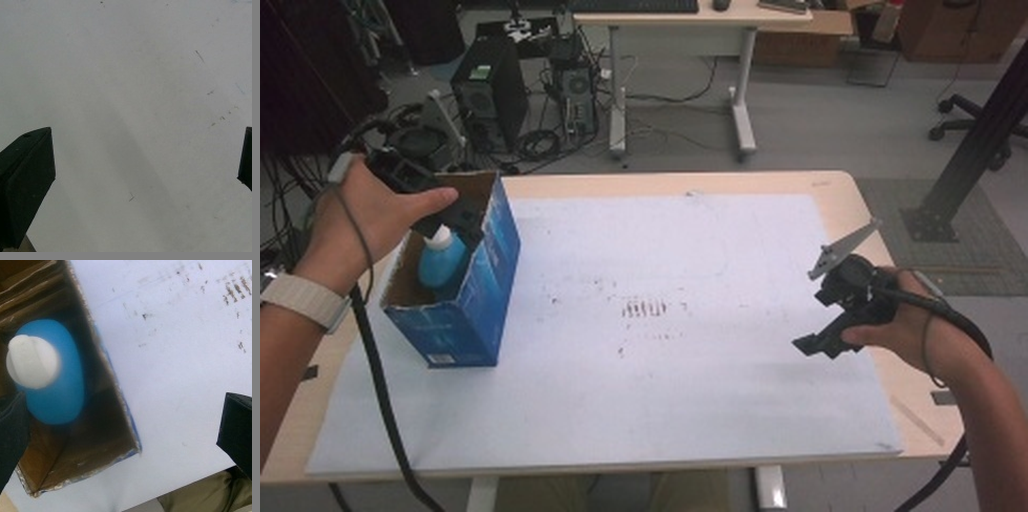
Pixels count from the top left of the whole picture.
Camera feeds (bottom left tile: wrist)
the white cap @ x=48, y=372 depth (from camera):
0.142 m.
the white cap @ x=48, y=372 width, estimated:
0.033 m.
